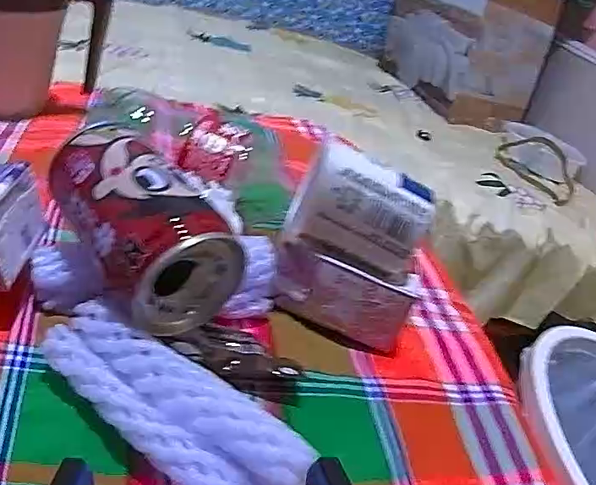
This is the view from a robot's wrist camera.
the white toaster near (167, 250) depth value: white toaster not visible
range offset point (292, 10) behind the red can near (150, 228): 51.4 inches
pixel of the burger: not visible
